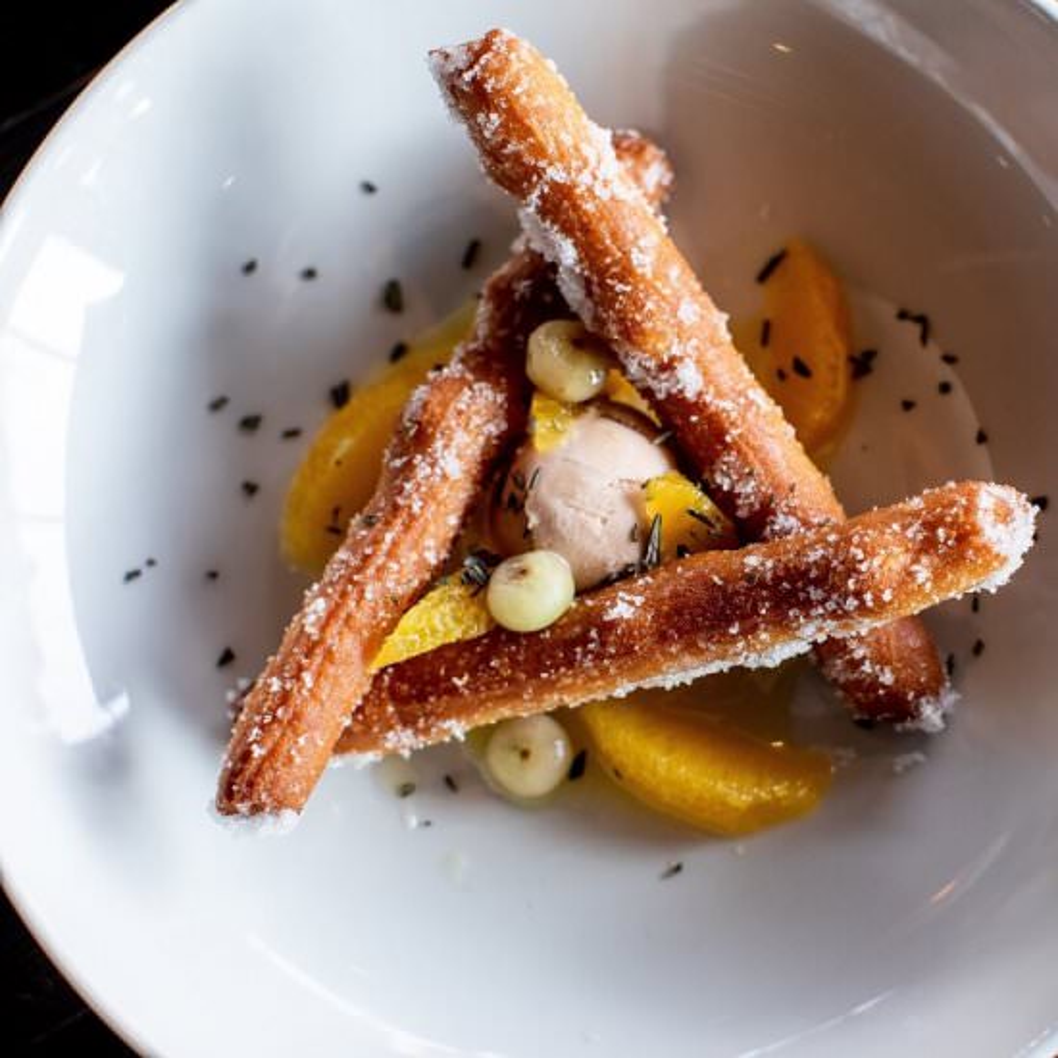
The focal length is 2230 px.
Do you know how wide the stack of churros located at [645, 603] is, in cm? 13.9 cm
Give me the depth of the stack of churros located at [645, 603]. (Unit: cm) 37.9 cm
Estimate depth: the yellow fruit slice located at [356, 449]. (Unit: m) 0.422 m
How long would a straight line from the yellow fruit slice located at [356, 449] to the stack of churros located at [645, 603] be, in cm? 7.3 cm
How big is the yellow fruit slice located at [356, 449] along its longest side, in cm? 5.8 cm
